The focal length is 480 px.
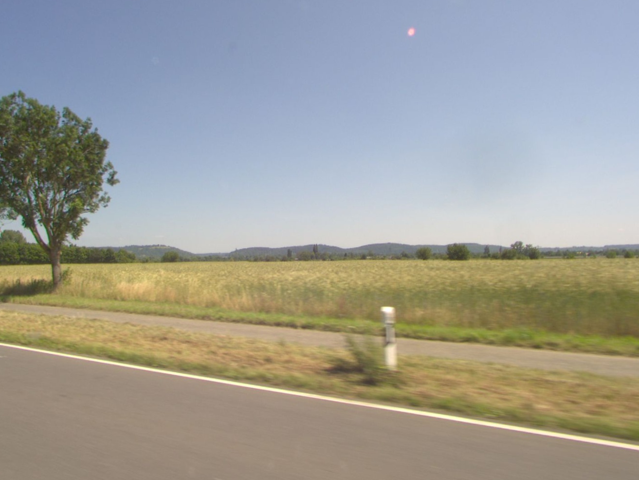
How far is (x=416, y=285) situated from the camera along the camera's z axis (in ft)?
47.0

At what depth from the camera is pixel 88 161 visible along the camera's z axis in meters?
24.2

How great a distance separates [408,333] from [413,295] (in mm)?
2744

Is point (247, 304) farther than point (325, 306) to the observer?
Yes

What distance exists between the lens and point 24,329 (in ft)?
33.8

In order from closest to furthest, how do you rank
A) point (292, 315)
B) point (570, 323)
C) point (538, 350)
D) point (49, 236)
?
point (538, 350) < point (570, 323) < point (292, 315) < point (49, 236)

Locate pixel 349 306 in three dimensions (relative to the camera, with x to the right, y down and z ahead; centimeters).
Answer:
(88, 198, 1475)

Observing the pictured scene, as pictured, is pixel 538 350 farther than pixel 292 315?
No

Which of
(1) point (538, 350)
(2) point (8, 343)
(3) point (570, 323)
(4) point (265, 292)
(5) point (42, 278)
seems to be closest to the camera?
(2) point (8, 343)

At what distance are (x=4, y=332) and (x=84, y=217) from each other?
14.7 metres

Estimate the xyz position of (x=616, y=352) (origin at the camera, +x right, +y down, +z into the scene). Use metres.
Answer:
(5.63, 2.08, 9.60)

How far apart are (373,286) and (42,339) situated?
912 cm

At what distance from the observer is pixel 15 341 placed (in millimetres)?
9183

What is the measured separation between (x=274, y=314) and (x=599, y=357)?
876cm

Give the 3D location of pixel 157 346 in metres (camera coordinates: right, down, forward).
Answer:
(-2.99, 1.90, 8.52)

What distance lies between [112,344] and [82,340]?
0.92m

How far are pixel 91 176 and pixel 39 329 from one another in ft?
53.5

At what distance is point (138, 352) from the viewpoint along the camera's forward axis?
7.74 m

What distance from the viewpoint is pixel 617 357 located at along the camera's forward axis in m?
9.43

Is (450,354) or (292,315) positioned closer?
(450,354)

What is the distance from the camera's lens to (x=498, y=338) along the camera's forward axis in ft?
35.4

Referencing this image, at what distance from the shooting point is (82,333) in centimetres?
1022

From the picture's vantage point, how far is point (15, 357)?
24.7ft
